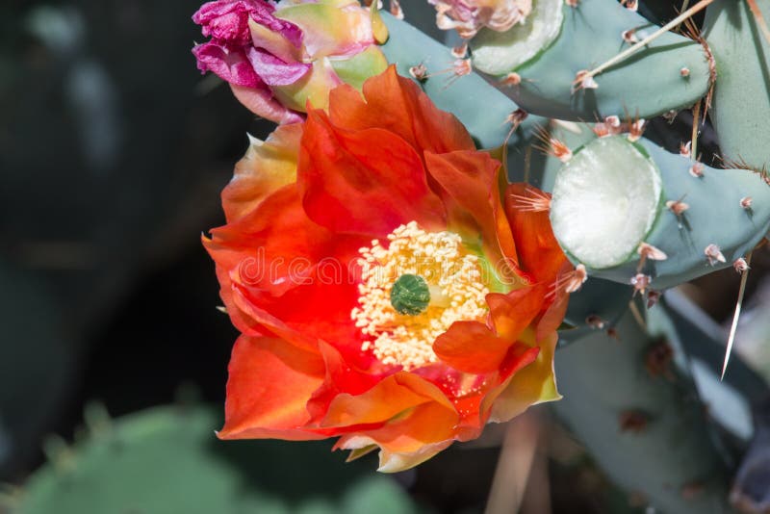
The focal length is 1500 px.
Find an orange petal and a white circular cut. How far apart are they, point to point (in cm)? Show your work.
Orange petal: at (286, 272), depth ≈ 28.3 cm
White circular cut: at (605, 201), depth ≈ 24.2 cm
Gap across the image ≈ 5.5 cm
Depth gap = 28.3 - 24.2 = 4.1 cm
Total distance = √(gap across the image² + depth gap²) = √(5.5² + 4.1²) = 6.9 cm
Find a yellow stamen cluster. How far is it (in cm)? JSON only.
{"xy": [441, 281], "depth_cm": 30.1}
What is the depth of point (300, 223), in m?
0.28
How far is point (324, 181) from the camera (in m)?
0.28
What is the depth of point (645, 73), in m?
0.26
